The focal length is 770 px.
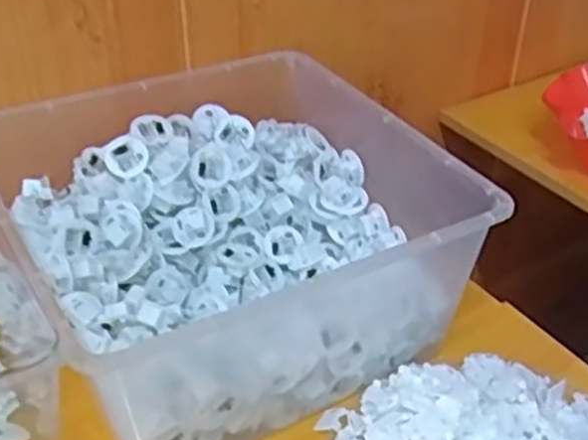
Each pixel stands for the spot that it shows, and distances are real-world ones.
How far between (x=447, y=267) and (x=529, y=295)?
1.979 ft

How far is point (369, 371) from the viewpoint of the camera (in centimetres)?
54.7

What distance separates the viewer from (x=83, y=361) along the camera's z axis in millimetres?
394

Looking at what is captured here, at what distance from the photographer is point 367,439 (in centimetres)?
48.9

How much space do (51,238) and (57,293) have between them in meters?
0.04

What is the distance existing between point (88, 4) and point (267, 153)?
17.6cm

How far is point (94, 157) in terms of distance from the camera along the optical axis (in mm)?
607

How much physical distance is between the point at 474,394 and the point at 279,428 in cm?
13.3

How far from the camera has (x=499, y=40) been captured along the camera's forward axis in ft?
2.82

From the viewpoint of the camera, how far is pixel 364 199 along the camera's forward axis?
62.5 centimetres

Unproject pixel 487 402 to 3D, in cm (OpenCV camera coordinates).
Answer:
(12.9, 12.2, 50.6)

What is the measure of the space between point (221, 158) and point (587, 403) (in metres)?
0.33

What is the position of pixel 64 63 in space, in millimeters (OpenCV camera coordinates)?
(-176, -120, 612)

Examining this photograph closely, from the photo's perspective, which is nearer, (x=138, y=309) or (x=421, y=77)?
(x=138, y=309)

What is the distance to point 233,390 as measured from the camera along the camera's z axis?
480mm

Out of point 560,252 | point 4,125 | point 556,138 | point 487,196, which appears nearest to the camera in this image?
point 487,196

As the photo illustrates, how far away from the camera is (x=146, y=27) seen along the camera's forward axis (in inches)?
24.95

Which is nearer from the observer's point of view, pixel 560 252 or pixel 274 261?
pixel 274 261

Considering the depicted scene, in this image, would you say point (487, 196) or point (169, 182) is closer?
point (487, 196)

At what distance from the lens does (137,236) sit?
0.57 meters

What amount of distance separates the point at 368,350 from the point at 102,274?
192mm

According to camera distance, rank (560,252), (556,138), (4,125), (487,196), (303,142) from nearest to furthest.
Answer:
(487,196)
(4,125)
(303,142)
(556,138)
(560,252)

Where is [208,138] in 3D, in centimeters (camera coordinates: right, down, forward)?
(-6.8, -6.5, 63.1)
